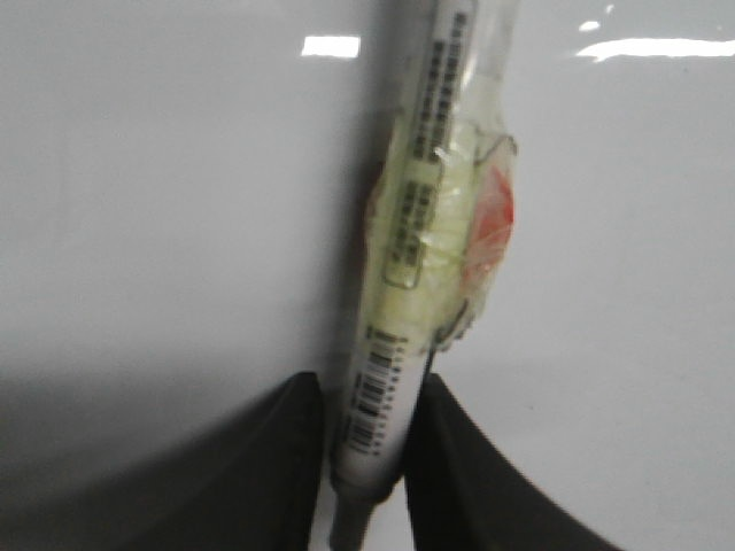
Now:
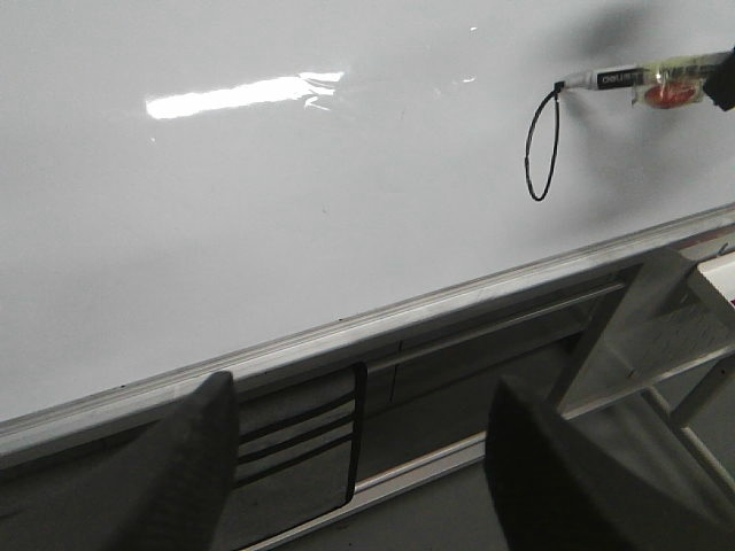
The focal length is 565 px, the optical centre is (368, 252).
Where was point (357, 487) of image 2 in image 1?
out of view
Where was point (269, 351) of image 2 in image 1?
out of view
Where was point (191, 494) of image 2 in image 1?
on the gripper
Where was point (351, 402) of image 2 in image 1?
out of view
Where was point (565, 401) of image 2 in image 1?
out of view
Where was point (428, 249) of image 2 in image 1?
out of view
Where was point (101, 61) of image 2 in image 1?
[64, 217]
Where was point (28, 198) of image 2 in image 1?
out of view
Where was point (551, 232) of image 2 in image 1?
out of view
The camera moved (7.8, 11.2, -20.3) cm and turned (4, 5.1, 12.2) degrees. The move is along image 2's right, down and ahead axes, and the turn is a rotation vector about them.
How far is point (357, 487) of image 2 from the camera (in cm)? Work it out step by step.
In image 1: out of view, so can't triangulate
Depth by eye ≈ 69.6 cm
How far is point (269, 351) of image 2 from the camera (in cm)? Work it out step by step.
In image 1: out of view, so can't triangulate
Depth by eye ≈ 36.2 cm
